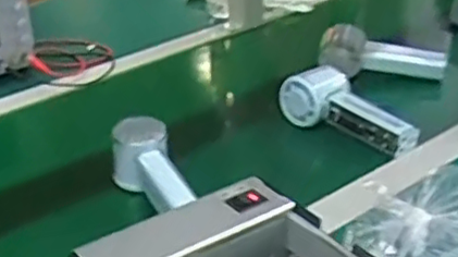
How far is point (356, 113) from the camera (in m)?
0.731
